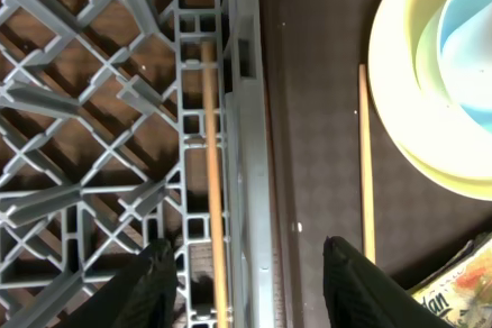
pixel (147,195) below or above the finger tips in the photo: above
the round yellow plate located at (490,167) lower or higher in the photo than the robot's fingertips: higher
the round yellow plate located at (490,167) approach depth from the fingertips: 15.1 centimetres
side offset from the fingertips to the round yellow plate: 17.7 centimetres to the right
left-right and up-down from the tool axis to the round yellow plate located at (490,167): 17.7 centimetres to the right, 6.8 centimetres down
